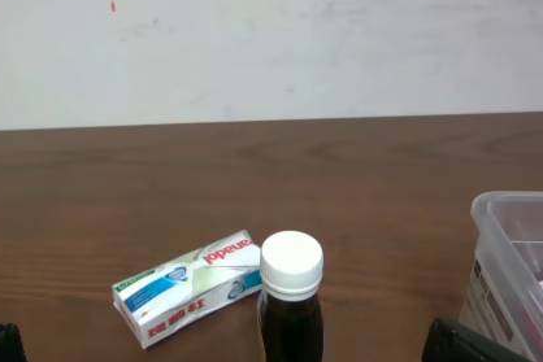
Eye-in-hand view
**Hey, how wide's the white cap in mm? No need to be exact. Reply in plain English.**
Something like 28 millimeters.

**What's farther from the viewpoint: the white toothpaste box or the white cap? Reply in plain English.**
The white toothpaste box, I'd say.

